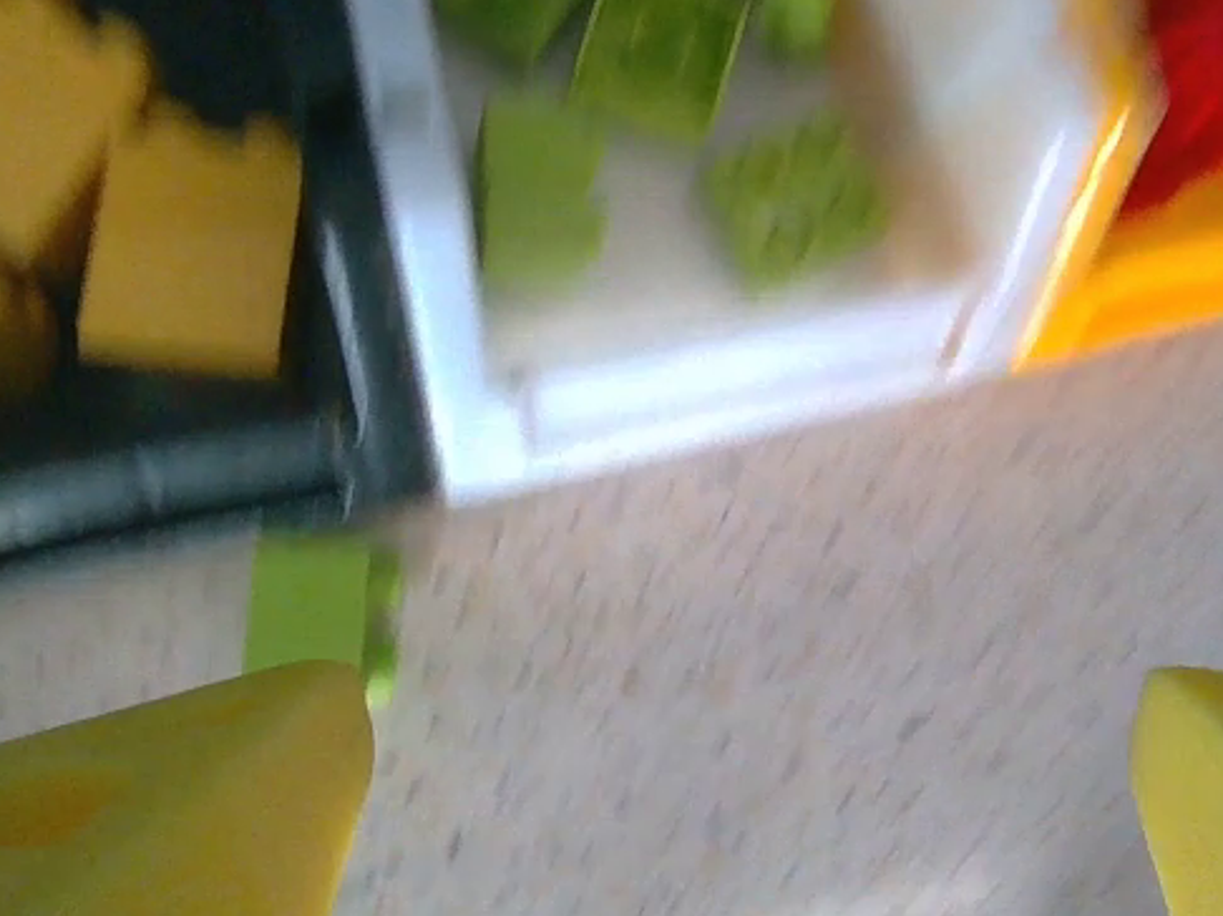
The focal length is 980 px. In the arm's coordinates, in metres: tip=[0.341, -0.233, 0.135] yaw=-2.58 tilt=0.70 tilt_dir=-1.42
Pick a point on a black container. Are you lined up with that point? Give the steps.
Black container: at (122, 456)
Where the gripper would land if lowered vertically: (568, 601)
Gap right in the image ≈ -0.077 m
Gap up in the image ≈ 0.027 m
Image right, in the arm's axes = (cos(yaw), sin(yaw)) = (cos(-2.58), sin(-2.58)) = (-0.846, -0.533)
Image up, in the arm's axes = (-sin(yaw), cos(yaw)) = (0.533, -0.846)
Move = gap right × image right + gap up × image up = -0.077 × (-0.846, -0.533) + 0.027 × (0.533, -0.846) = (0.080, 0.018) m
Target = tip + move = (0.341, -0.233) + (0.080, 0.018) = (0.421, -0.215) m
Length of the move = √(0.080² + 0.018²) = 0.082 m
Lined up (within 0.02 m)? 0.082 ≥ 0.02, so no
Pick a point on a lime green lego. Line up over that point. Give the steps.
Lime green lego: at (798, 205)
Where the gripper would land if lowered vertically: (568, 601)
Gap right in the image ≈ 0.044 m
Gap up in the image ≈ 0.086 m
Image right, in the arm's axes = (cos(yaw), sin(yaw)) = (cos(-2.58), sin(-2.58)) = (-0.846, -0.533)
Image up, in the arm's axes = (-sin(yaw), cos(yaw)) = (0.533, -0.846)
Move = gap right × image right + gap up × image up = 0.044 × (-0.846, -0.533) + 0.086 × (0.533, -0.846) = (0.009, -0.096) m
Target = tip + move = (0.341, -0.233) + (0.009, -0.096) = (0.350, -0.329) m
Length of the move = √(0.009² + (-0.096)²) = 0.096 m
Lined up before moving (within 0.02 m)? 0.096 ≥ 0.02, so no
